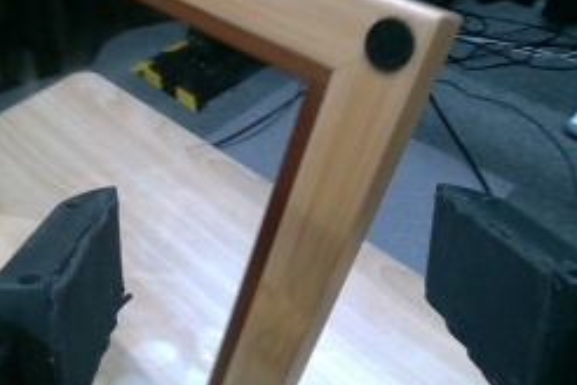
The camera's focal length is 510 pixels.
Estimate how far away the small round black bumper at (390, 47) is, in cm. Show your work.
True size ≈ 1.0 cm
Endpoints: (390, 19), (390, 71)
Apparent size = 71 − 19 = 52 px
Distance from the camera = focal length × true size ÷ apparent size = 510 × 1.0 ÷ 52 = 9.8 cm
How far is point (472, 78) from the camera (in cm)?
157.3
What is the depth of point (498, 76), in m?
1.571
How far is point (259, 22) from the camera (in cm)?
12.5
